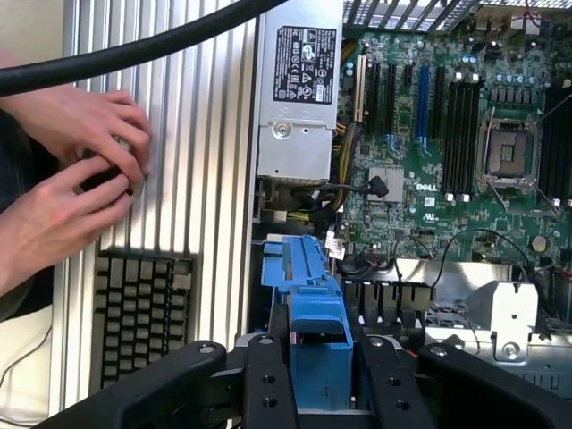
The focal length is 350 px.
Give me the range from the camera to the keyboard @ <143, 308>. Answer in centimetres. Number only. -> 44.6
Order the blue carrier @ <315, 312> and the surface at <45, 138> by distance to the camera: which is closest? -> blue carrier @ <315, 312>
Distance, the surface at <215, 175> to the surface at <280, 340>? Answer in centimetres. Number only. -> 38.8
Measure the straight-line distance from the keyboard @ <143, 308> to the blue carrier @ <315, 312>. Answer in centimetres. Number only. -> 38.9
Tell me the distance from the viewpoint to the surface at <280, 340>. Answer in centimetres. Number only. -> 11.1
